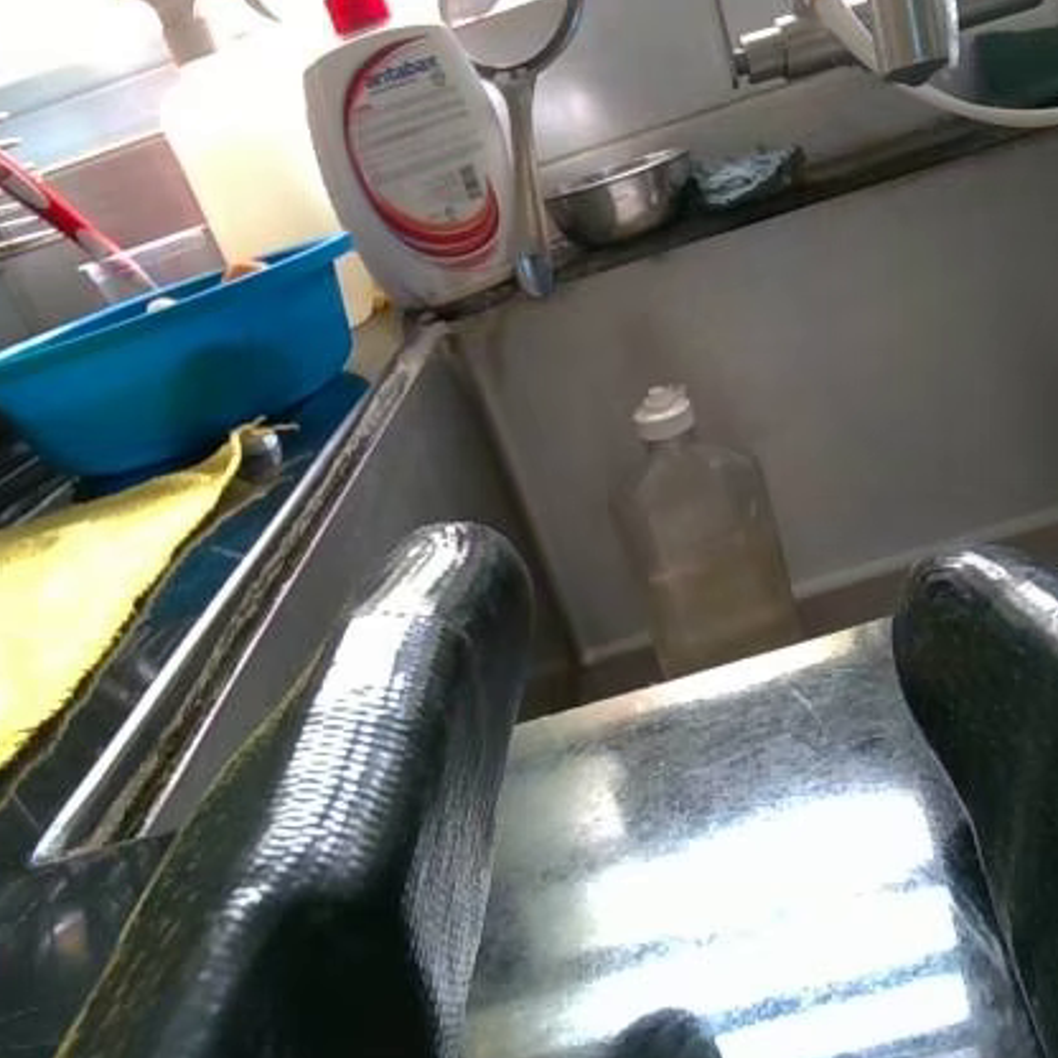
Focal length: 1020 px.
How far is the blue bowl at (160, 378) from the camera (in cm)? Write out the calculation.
Physical size ≈ 13.2 cm
Edge pixels: (18, 426), (343, 318)
Apparent size = √((343 − 18)² + (426 − 318)²) = 342 px
Distance = focal length × physical size / apparent size = 1020 × 13.2 / 342 = 39.4 cm
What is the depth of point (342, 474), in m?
0.34
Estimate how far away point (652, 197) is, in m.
0.55
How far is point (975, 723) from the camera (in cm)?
9.0
